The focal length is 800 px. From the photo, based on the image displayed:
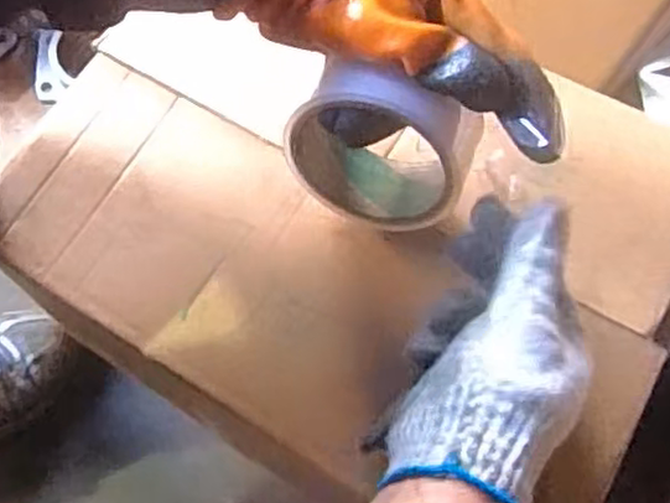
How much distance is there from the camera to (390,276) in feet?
1.397

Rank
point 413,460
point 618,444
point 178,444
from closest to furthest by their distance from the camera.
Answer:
point 413,460
point 618,444
point 178,444

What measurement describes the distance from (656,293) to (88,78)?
1.727ft

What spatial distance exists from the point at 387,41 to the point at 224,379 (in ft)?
0.638

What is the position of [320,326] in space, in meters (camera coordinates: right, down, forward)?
(-0.008, 0.039, 0.426)

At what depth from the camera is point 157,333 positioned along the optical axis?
0.432 m

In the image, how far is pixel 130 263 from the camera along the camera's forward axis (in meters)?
0.445

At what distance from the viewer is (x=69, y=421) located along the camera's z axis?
74.9 cm

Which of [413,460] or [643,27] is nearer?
[413,460]

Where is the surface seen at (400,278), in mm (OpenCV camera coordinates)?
(34, 13, 424)

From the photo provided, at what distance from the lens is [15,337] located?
2.337ft

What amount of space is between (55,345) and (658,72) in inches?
22.45

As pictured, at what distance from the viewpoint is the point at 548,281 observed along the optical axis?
337 mm

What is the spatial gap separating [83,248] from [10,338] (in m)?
0.309

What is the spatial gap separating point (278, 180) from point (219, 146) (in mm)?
42

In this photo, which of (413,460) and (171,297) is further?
(171,297)

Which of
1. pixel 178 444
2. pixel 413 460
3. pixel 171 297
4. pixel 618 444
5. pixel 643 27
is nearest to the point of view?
pixel 413 460

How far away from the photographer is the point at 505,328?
12.84 inches

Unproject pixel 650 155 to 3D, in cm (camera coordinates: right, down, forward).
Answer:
(18.0, -5.5, 45.7)

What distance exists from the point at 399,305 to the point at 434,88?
4.81 inches

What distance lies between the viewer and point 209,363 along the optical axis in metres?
0.425

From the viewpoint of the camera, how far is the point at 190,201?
1.488ft
